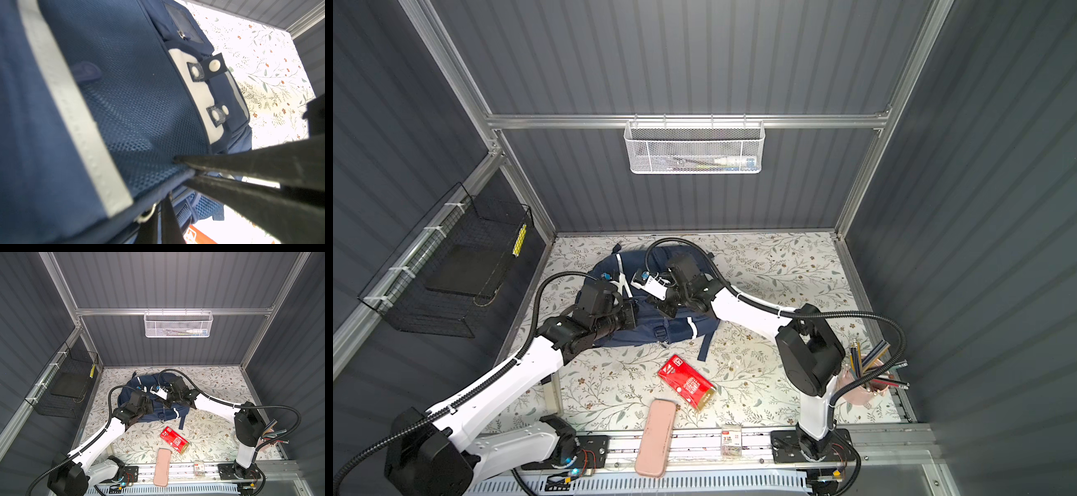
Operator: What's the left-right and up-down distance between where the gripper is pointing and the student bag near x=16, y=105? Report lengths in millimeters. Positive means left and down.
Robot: (54, -69)
